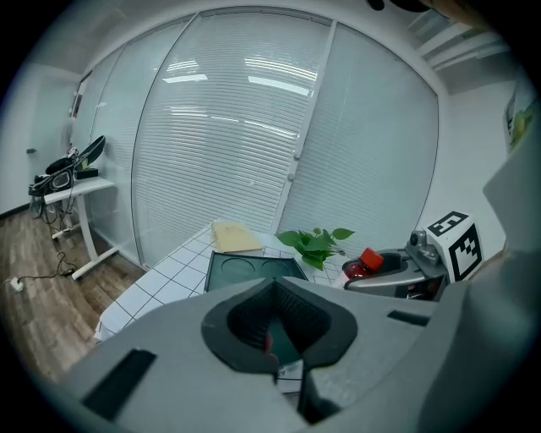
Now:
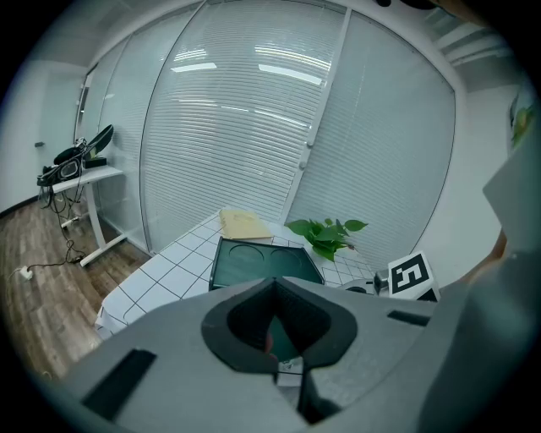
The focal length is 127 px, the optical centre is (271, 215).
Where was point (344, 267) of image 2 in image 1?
[335, 274]
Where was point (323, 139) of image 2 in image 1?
[310, 151]
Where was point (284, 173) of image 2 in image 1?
[273, 185]
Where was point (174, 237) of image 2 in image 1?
[167, 251]
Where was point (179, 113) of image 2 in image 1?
[170, 127]
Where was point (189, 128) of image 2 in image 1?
[180, 141]
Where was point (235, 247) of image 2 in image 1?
[227, 260]
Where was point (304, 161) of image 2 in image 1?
[292, 173]
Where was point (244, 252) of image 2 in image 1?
[236, 265]
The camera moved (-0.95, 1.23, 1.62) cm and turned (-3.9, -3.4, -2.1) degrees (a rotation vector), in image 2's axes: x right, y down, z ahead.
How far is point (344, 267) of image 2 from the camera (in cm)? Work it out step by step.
Match in image 1: (335, 274)
Lens distortion: too large to triangulate
Depth: about 46.9 cm
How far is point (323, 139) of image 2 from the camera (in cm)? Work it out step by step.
Match in image 1: (310, 151)
Lens distortion: too large to triangulate
Depth: about 54.1 cm
